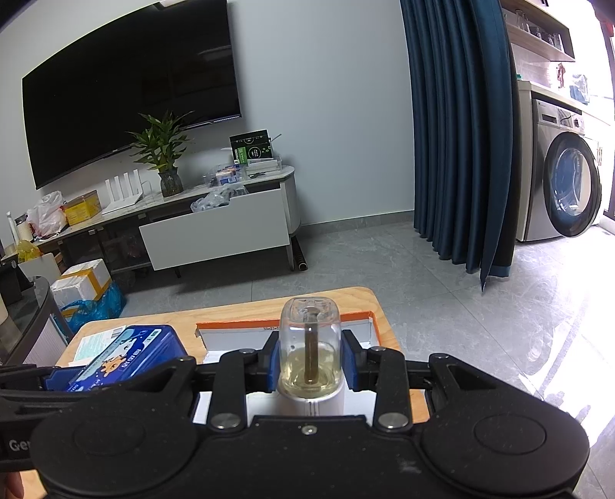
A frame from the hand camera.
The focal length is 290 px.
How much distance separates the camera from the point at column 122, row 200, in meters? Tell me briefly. About 1.269 metres.
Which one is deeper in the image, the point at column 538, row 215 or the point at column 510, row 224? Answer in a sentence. The point at column 538, row 215 is the farther one.
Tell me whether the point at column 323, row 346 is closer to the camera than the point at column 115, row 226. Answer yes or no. yes
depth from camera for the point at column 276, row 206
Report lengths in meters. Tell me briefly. Around 1.071 metres.
